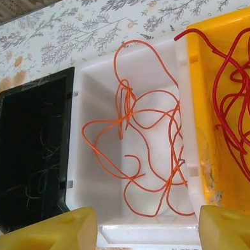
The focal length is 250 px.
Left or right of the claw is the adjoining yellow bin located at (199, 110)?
Right
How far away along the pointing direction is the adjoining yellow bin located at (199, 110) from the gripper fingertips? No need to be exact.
0.10 m
